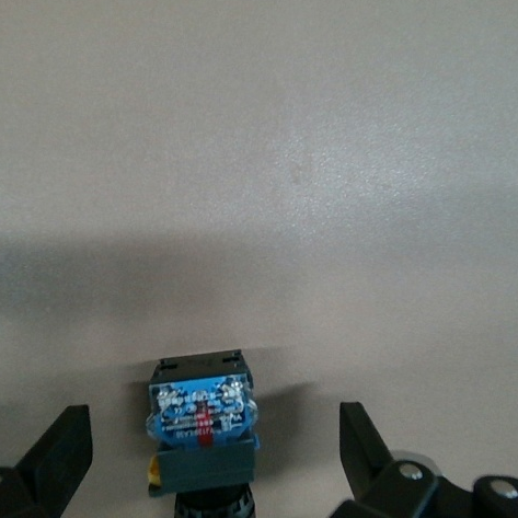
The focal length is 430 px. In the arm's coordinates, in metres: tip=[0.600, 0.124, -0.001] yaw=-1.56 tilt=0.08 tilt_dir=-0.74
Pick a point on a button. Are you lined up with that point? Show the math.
Button: at (200, 414)
Spot straight below the gripper: (215, 411)
Error right in the image ≈ -0.005 m
Error up in the image ≈ 0.009 m
Image right, in the arm's axes = (cos(yaw), sin(yaw)) = (cos(-1.56), sin(-1.56)) = (0.011, -1.000)
Image up, in the arm's axes = (-sin(yaw), cos(yaw)) = (1.000, 0.011)
Move = error right × image right + error up × image up = -0.005 × (0.011, -1.000) + 0.009 × (1.000, 0.011) = (0.009, 0.005) m
Target = tip + move = (0.600, 0.124) + (0.009, 0.005) = (0.609, 0.129) m
Length of the move = √(0.009² + 0.005²) = 0.010 m
Lined up (within 0.02 m)? 0.010 < 0.02, so yes
